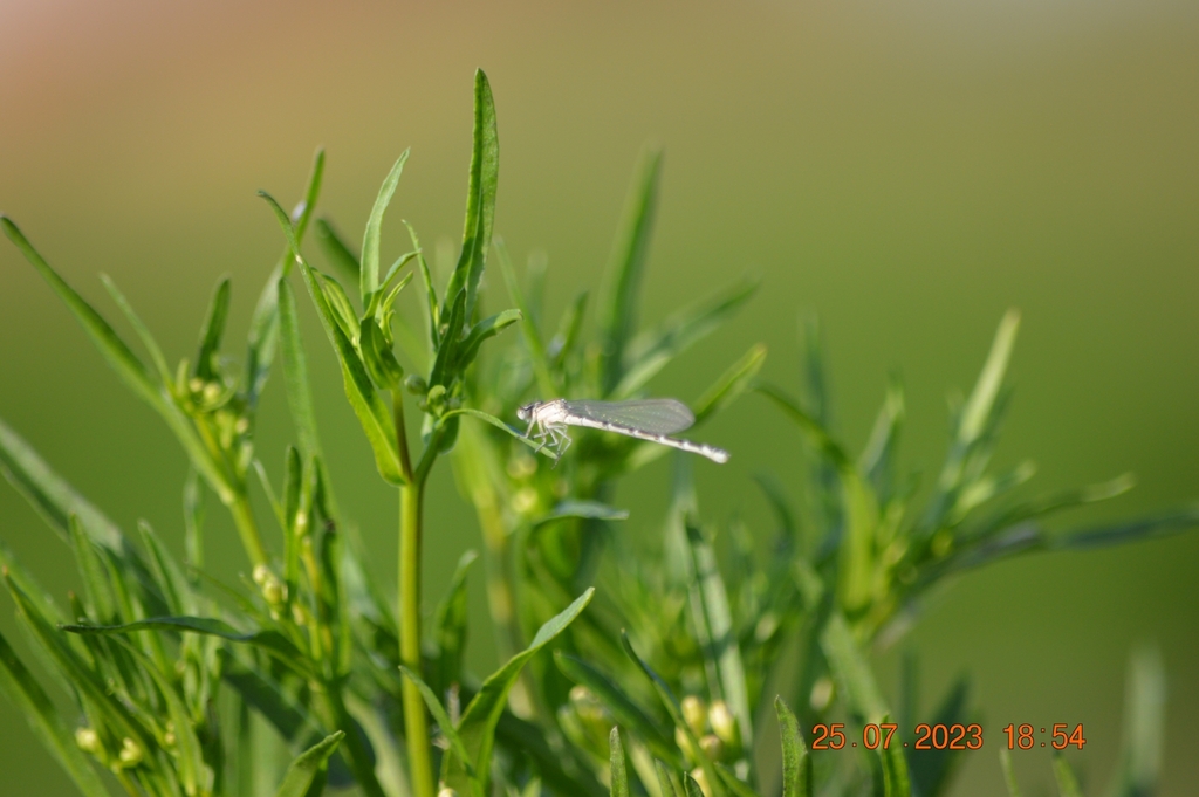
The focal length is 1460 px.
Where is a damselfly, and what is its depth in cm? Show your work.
Location: (615, 420)
Endpoints: (516, 413), (728, 452)
Apparent size = sqrt((728 - 516)^2 + (452 - 413)^2) = 216 px
Physical size: about 3.9 cm
Distance from the camera = focal length * physical size / apparent size = 1460 * 3.9 / 216 = 26.4 cm
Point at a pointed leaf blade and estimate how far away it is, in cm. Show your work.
Location: (377, 231)
Endpoints: (363, 306), (404, 150)
Apparent size = sqrt((404 - 363)^2 + (306 - 150)^2) = 161 px
Physical size: about 2.4 cm
Distance from the camera = focal length * physical size / apparent size = 1460 * 2.4 / 161 = 21.8 cm
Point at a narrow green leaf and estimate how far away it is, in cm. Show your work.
Location: (350, 366)
Endpoints: (264, 192), (401, 482)
Apparent size = sqrt((401 - 264)^2 + (482 - 192)^2) = 321 px
Physical size: about 4.5 cm
Distance from the camera = focal length * physical size / apparent size = 1460 * 4.5 / 321 = 20.5 cm
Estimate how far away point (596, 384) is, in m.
0.285
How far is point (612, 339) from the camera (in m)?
0.292
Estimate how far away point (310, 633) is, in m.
0.229
